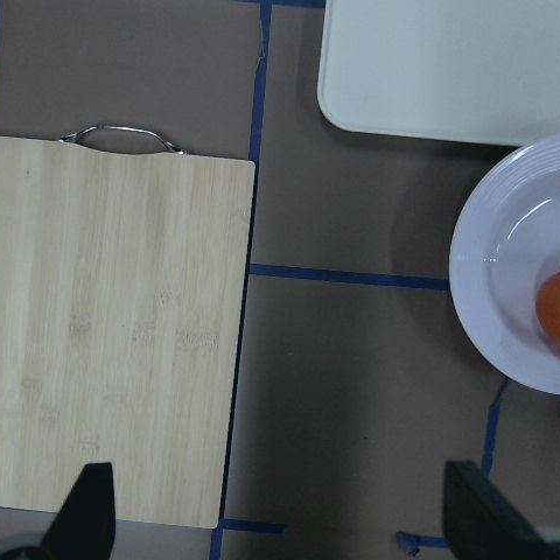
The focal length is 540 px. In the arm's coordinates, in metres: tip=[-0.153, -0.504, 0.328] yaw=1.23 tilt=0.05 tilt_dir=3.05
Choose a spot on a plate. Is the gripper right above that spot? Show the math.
Plate: at (530, 218)
Spot straight below the gripper: (250, 326)
Gap right in the image ~ 0.247 m
Gap up in the image ~ 0.095 m
Image right, in the arm's axes = (cos(yaw), sin(yaw)) = (cos(1.23), sin(1.23)) = (0.334, 0.942)
Image up, in the arm's axes = (-sin(yaw), cos(yaw)) = (-0.942, 0.334)
Move = gap right * image right + gap up * image up = 0.247 * (0.334, 0.942) + 0.095 * (-0.942, 0.334) = (-0.007, 0.264) m
Goal = tip + move = (-0.153, -0.504) + (-0.007, 0.264) = (-0.160, -0.240) m
Distance to move = sqrt((-0.007)**2 + 0.264**2) = 0.264 m
Lined up (within 0.02 m)? 0.264 >= 0.02, so no
